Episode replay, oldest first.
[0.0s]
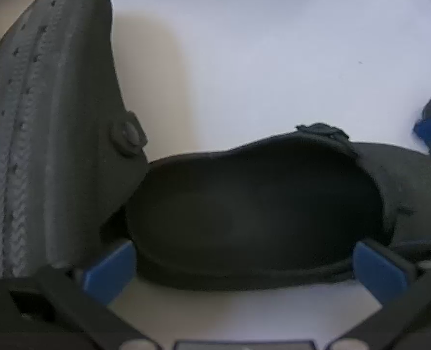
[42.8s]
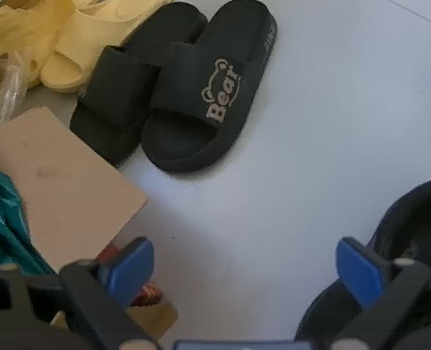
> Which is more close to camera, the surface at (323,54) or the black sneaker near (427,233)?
In the depth comparison of the surface at (323,54) and the black sneaker near (427,233), the closer one is the black sneaker near (427,233).
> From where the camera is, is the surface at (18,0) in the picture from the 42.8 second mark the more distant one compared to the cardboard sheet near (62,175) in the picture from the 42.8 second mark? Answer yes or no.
Yes.
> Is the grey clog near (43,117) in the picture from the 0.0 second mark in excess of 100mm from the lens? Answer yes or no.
Yes.
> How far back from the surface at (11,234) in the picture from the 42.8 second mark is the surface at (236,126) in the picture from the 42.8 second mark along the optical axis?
How much farther the surface at (236,126) in the picture from the 42.8 second mark is than the surface at (11,234) in the picture from the 42.8 second mark from the camera: 198mm.
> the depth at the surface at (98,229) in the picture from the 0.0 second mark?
The camera depth at the surface at (98,229) in the picture from the 0.0 second mark is 163mm.
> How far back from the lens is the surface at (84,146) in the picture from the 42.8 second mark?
The surface at (84,146) in the picture from the 42.8 second mark sits 332mm from the camera.
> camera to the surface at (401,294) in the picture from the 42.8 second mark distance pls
The camera sees the surface at (401,294) in the picture from the 42.8 second mark at a depth of 78mm.
